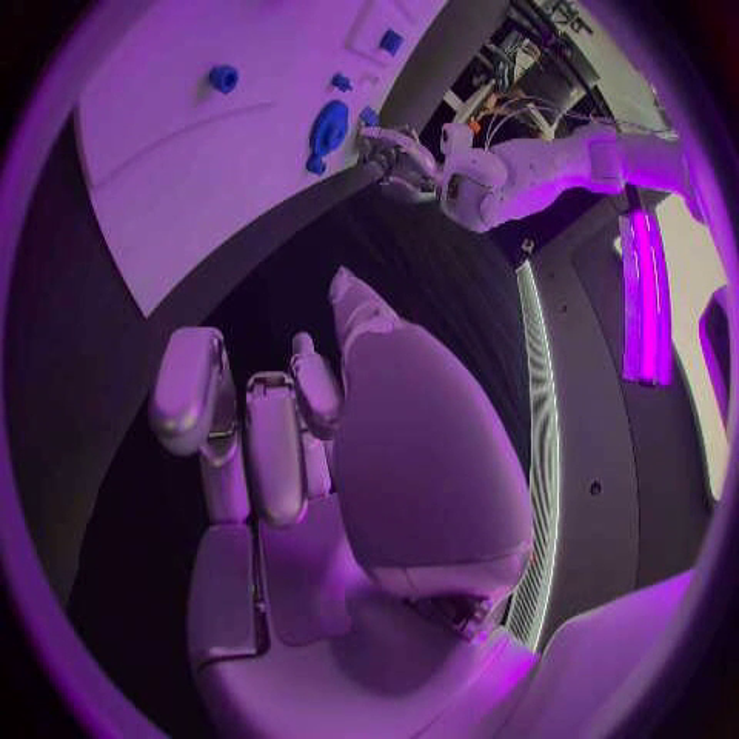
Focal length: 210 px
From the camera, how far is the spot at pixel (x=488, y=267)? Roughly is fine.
About 1625 mm

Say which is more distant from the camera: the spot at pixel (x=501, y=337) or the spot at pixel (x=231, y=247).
The spot at pixel (x=501, y=337)

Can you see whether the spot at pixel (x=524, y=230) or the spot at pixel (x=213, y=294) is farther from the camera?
The spot at pixel (x=524, y=230)

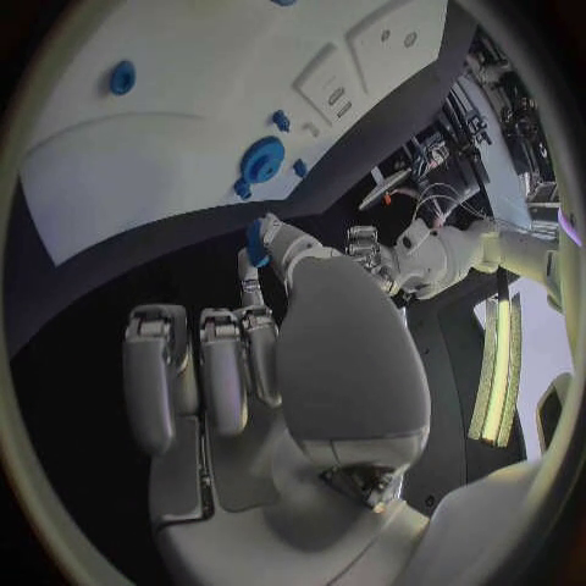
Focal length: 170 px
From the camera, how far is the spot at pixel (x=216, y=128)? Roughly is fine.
About 112 mm

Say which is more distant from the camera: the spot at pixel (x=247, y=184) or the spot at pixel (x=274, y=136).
The spot at pixel (x=247, y=184)

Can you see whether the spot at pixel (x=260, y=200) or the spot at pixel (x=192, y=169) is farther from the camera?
The spot at pixel (x=260, y=200)

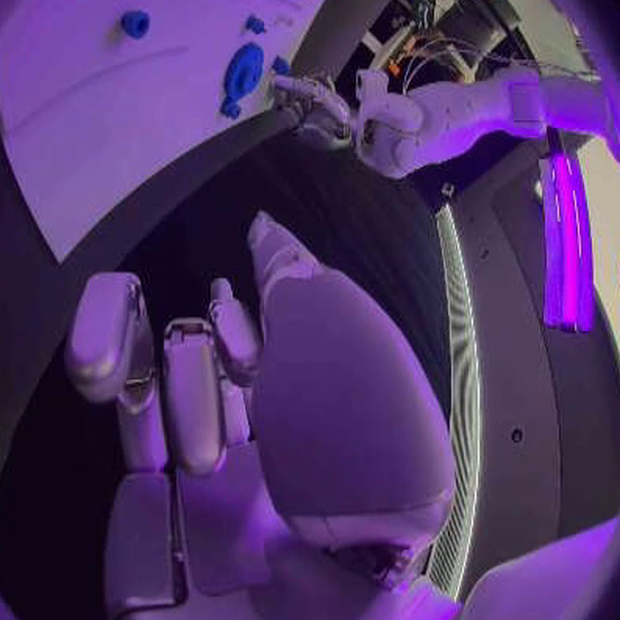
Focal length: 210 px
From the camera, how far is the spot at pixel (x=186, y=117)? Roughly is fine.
About 164 mm

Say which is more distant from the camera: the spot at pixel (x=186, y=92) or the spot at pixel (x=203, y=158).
The spot at pixel (x=203, y=158)

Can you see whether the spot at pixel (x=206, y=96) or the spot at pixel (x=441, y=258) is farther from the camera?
The spot at pixel (x=441, y=258)

